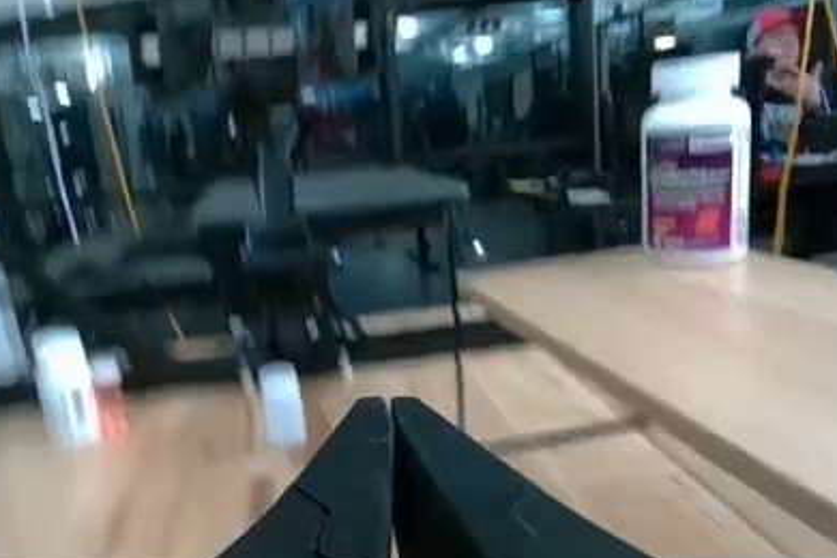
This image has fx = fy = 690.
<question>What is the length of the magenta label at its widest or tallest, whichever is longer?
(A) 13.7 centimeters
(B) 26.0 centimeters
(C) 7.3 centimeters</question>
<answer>(C)</answer>
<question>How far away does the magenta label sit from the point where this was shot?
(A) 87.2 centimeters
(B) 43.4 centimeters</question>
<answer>(B)</answer>
